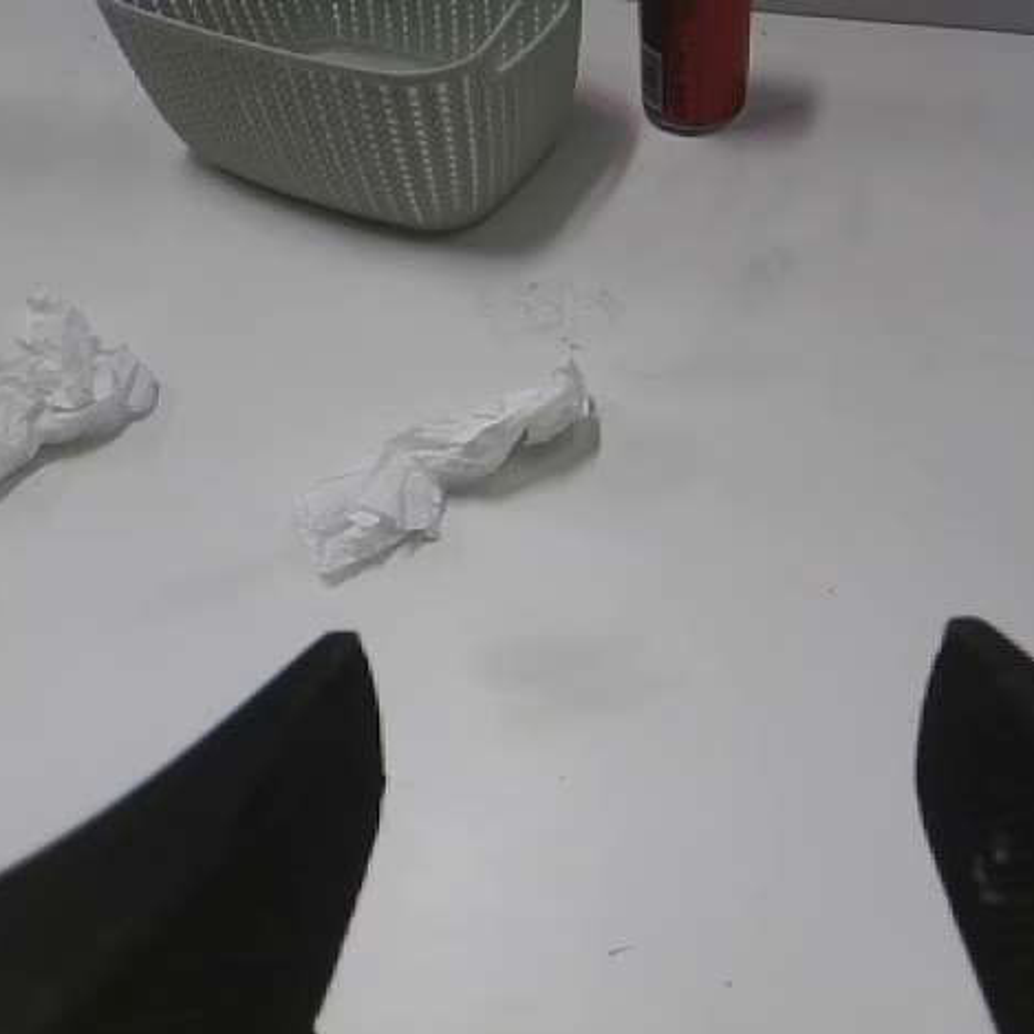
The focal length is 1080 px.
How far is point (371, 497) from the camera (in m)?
0.39
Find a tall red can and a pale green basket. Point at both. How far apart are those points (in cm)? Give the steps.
Tall red can: pixel (691, 62), depth ≈ 52.8 cm
Pale green basket: pixel (351, 98), depth ≈ 44.6 cm
Offset across the image ≈ 14.9 cm
Depth offset = 52.8 - 44.6 = 8.2 cm
Total distance = sqrt(offset across the image^2 + depth offset^2) = sqrt(14.9^2 + 8.2^2) = 17.0 cm
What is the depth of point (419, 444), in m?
0.41
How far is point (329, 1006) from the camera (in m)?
0.30
